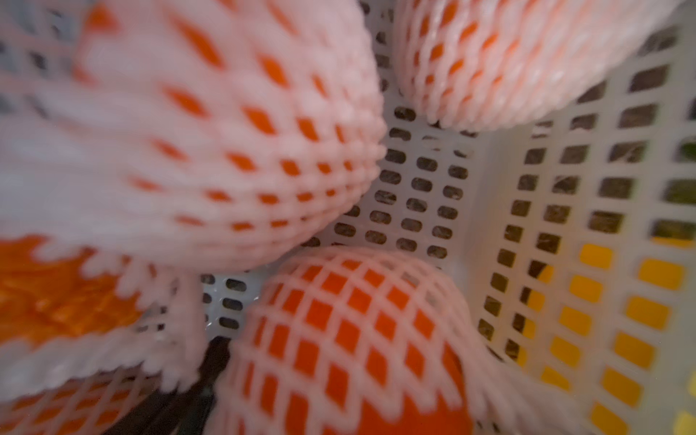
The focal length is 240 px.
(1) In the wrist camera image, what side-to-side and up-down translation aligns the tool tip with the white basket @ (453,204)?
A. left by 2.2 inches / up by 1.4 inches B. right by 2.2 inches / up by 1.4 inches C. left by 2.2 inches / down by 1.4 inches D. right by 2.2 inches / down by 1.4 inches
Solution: B
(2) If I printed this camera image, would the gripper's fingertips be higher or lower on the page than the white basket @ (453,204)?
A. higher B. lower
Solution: B
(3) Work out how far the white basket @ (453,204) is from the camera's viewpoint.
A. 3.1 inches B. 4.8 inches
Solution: B
